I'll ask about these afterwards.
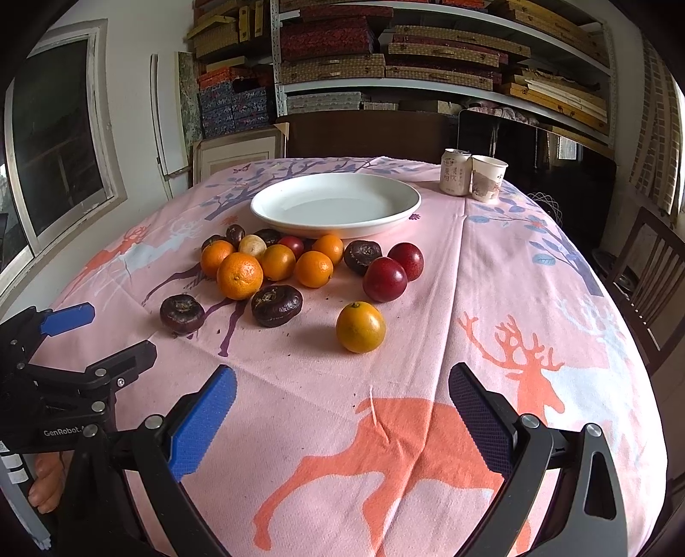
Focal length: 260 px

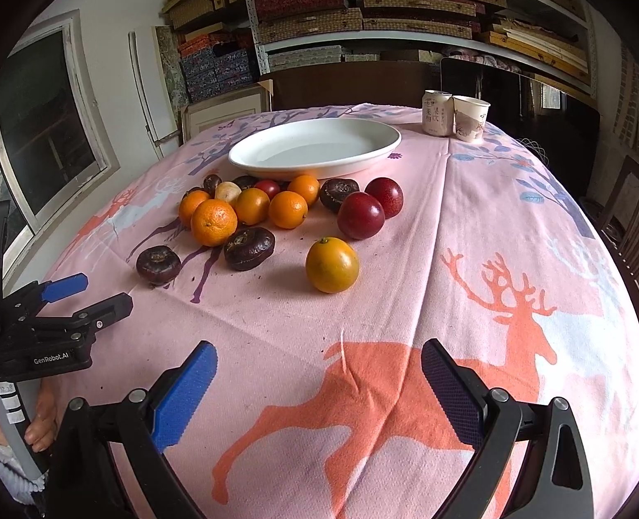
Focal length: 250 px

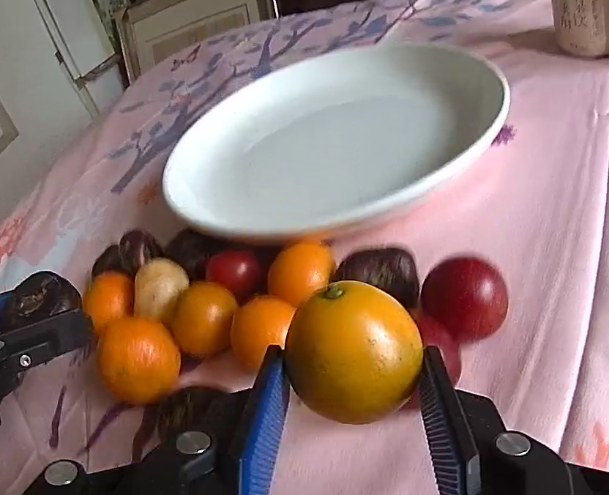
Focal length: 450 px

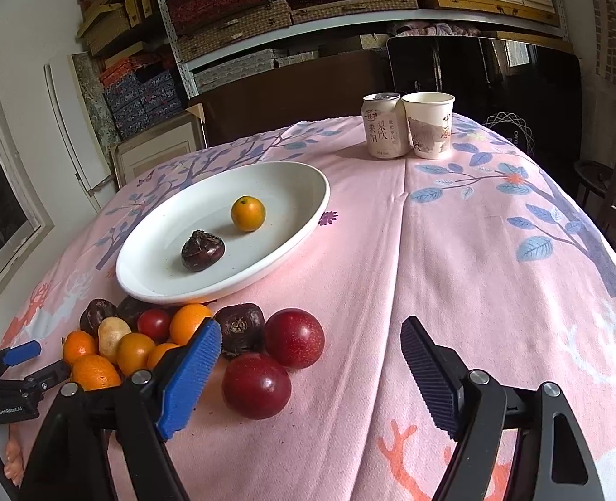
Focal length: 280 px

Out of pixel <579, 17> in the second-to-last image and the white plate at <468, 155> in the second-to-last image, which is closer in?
The white plate at <468, 155> in the second-to-last image

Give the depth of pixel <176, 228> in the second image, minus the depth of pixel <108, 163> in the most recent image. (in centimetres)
-99.3 centimeters

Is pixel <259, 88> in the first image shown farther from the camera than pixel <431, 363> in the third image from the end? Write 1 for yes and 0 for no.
1

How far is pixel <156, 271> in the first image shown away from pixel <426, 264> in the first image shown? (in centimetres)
36.3 centimeters

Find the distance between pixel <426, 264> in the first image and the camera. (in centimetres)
29.2 centimeters

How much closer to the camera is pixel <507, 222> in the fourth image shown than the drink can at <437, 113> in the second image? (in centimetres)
17.5 centimeters

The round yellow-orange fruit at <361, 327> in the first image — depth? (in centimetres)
18.3 centimeters

